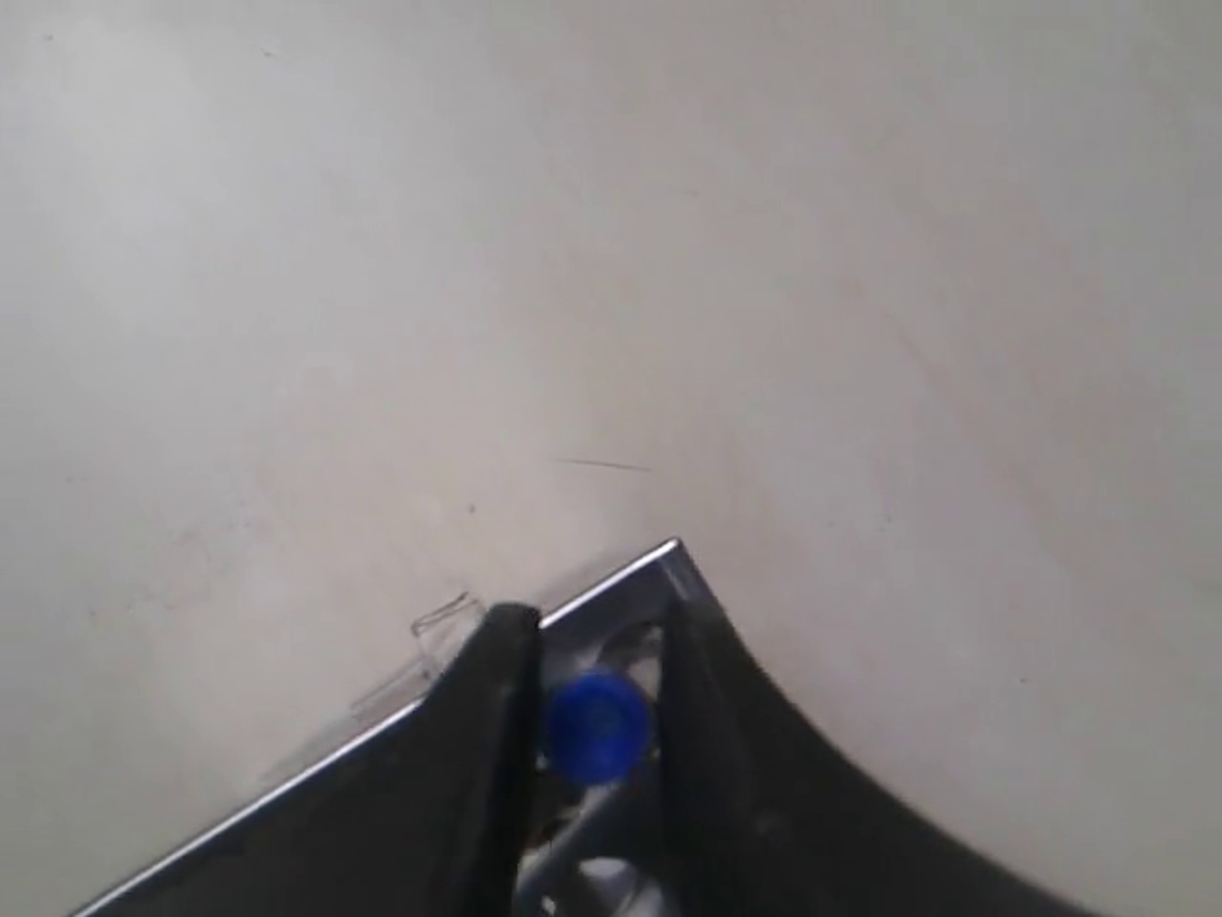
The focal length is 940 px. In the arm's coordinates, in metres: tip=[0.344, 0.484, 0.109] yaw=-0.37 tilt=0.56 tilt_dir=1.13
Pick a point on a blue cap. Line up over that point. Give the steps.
Blue cap: at (596, 717)
Going straight down, the gripper lands at: (603, 669)
Gap right in the image ≈ -0.001 m
Gap up in the image ≈ -0.006 m
Image right, in the arm's axes = (cos(yaw), sin(yaw)) = (cos(-0.37), sin(-0.37)) = (0.932, -0.362)
Image up, in the arm's axes = (-sin(yaw), cos(yaw)) = (0.362, 0.932)
Move = gap right × image right + gap up × image up = -0.001 × (0.932, -0.362) + (-0.006) × (0.362, 0.932) = (-0.003, -0.005) m
Target = tip + move = (0.344, 0.484) + (-0.003, -0.005) = (0.341, 0.479) m
Distance to move = √((-0.003)² + (-0.005)²) = 0.006 m
Lined up before moving (within 0.02 m)? 0.006 < 0.02, so yes
